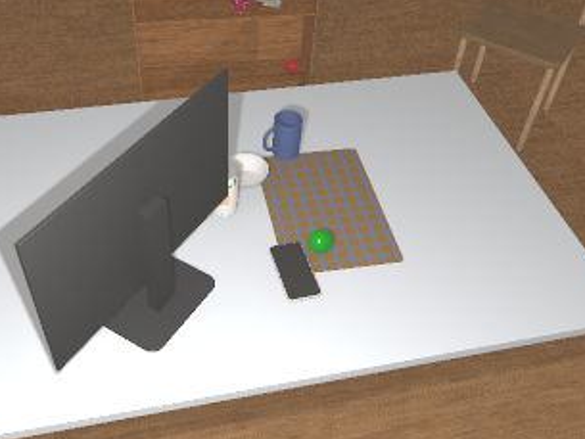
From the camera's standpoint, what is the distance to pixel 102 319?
122.5 cm

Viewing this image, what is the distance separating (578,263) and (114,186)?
104.6 centimetres

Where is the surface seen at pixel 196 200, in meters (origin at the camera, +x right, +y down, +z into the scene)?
(-0.194, -0.039, 1.368)

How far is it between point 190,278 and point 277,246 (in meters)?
0.208

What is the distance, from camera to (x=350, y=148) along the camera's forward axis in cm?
177.5

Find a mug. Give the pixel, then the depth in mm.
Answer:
(284, 135), 1668 mm

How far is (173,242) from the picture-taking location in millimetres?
1354

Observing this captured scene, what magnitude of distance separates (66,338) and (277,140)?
76.2cm

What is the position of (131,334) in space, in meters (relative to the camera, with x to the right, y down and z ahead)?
(-0.315, 0.225, 1.319)

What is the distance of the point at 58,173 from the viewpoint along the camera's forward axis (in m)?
1.636

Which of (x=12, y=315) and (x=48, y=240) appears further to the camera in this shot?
(x=12, y=315)

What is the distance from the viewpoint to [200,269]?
4.788 ft

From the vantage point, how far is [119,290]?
1.239m

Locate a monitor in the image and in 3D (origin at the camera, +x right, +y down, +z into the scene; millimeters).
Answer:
[131, 234], at (-285, 27, 1195)

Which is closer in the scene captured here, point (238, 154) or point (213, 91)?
point (213, 91)

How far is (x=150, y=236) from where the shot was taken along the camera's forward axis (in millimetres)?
1204

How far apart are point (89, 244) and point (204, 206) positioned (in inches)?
14.18

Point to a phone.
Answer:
[294,271]

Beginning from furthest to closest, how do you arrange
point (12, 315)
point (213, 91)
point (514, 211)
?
point (514, 211)
point (12, 315)
point (213, 91)

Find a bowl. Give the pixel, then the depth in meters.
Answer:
(250, 169), 1.682 meters

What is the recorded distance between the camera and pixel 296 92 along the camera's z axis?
1.931m
